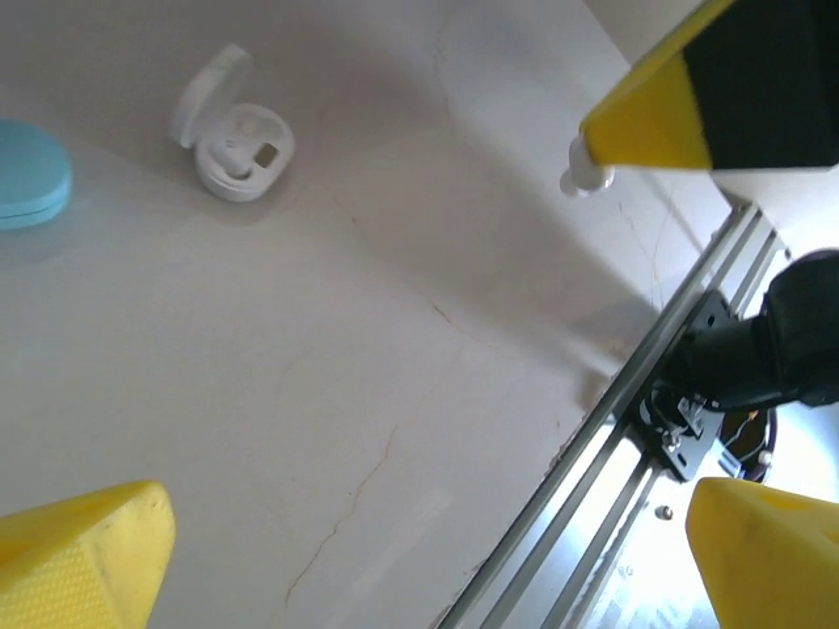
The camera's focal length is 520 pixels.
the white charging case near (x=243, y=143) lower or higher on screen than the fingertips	higher
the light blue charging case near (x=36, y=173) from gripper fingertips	21.1 cm
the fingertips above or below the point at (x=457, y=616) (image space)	above
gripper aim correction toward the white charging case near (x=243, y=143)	9.4 cm to the left; 3.7 cm up
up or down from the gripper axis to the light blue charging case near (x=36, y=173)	up
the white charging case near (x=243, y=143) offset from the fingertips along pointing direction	20.6 cm
